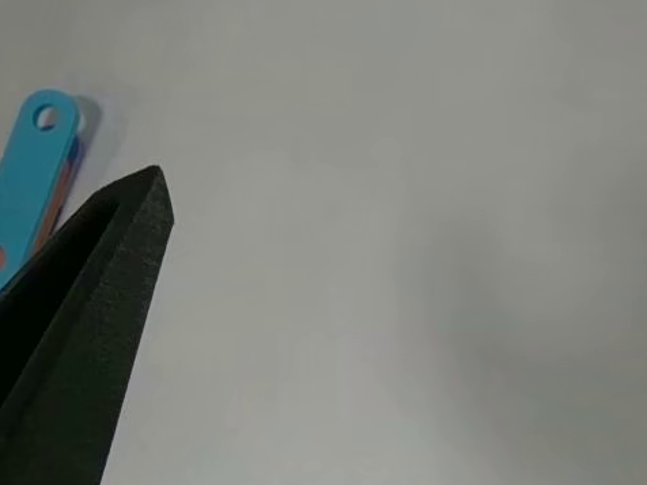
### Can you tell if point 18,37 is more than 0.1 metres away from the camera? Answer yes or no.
Yes.

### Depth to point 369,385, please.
27.0 centimetres.

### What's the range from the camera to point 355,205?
28.6 centimetres.

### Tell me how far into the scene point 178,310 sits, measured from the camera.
29.0 centimetres.

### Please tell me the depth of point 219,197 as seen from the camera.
29.7 centimetres.

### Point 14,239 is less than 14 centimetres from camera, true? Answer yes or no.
No.

